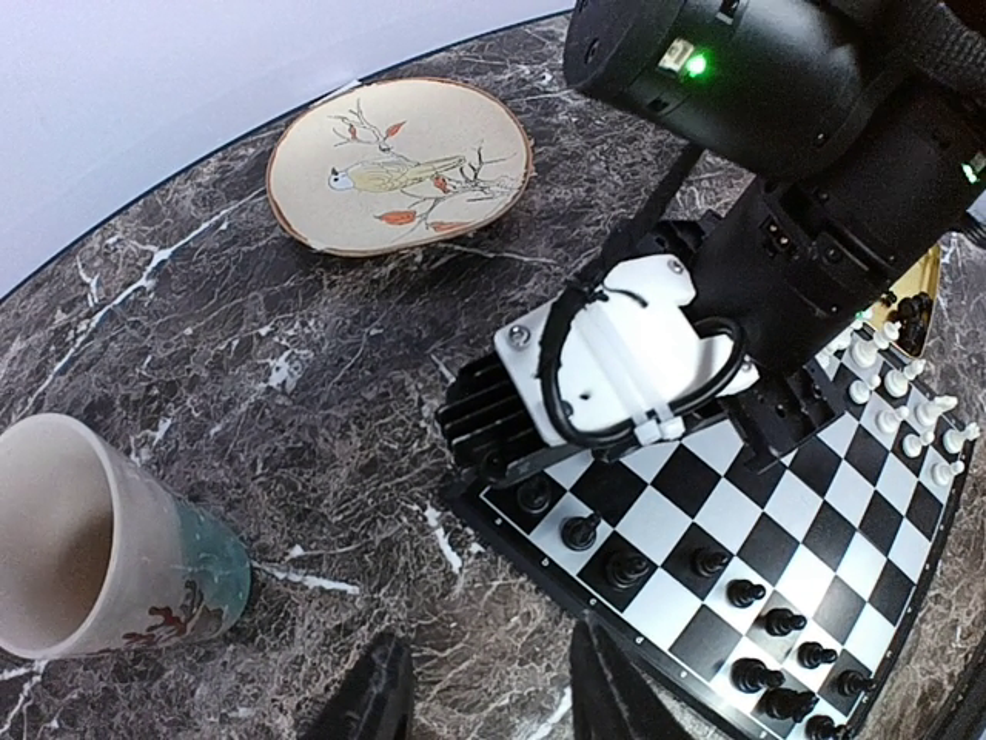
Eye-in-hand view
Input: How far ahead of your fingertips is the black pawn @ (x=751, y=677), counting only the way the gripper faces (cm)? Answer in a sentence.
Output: The along-axis distance from the fingertips to the black pawn @ (x=751, y=677) works out to 7.0cm.
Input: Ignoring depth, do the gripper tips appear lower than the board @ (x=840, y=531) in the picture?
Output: Yes.
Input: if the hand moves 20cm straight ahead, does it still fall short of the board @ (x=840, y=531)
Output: No
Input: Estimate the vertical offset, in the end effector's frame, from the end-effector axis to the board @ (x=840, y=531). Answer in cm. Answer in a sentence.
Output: The up/down move of the end effector in its own frame that lines it up with the board @ (x=840, y=531) is 10.1cm down.
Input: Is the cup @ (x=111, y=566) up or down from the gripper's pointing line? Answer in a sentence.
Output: For pointing at the cup @ (x=111, y=566), the required vertical shift in the end effector's frame is down.
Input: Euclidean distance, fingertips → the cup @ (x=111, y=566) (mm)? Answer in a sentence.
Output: Measured from the fingertips, the cup @ (x=111, y=566) is 127mm away.
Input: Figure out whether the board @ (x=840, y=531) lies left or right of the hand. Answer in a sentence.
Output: To bring the tool in line with the board @ (x=840, y=531), nudge it right.
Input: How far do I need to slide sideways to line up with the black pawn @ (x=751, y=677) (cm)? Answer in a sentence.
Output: With respect to the gripper tips, the lateral displacement of the black pawn @ (x=751, y=677) is 13.4cm right.
